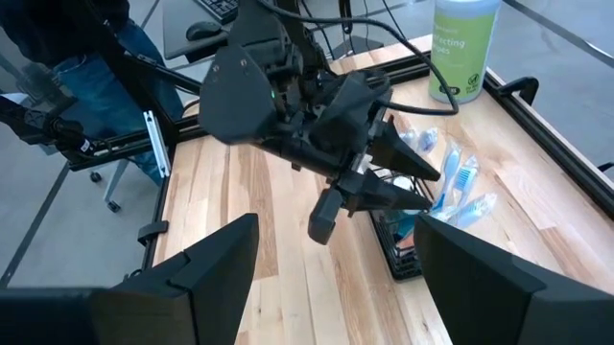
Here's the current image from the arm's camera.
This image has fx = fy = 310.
**Question:** When you look at this photo, can you tell me which of the two, the point at <215, 272> or the point at <106, 234>, is positioned farther away from the camera that took it?
**Answer:** Out of the point at <215, 272> and the point at <106, 234>, the one further from the camera is the point at <106, 234>.

**Question:** How much is the distance from the point at <579, 57> to the point at <348, 171>?
**Answer:** From the point at <579, 57> to the point at <348, 171> it is 2.53 m.

**Question:** In this picture, how far from the camera is the point at <59, 171>?
**Answer:** Looking through the camera, the point at <59, 171> is about 2.22 m away.

**Question:** If you measured straight from the point at <525, 29> to the point at <174, 26> with a ruler, what would you get?
**Answer:** The vector from the point at <525, 29> to the point at <174, 26> has a length of 2.49 m.

**Question:** The point at <59, 171> to the point at <106, 234>, how far?
**Answer:** In the real scene, the point at <59, 171> and the point at <106, 234> are separated by 0.90 m, point to point.

**Question:** How far is the point at <174, 26> from where the picture was taken?
**Answer:** The point at <174, 26> sits 1.10 m from the camera.

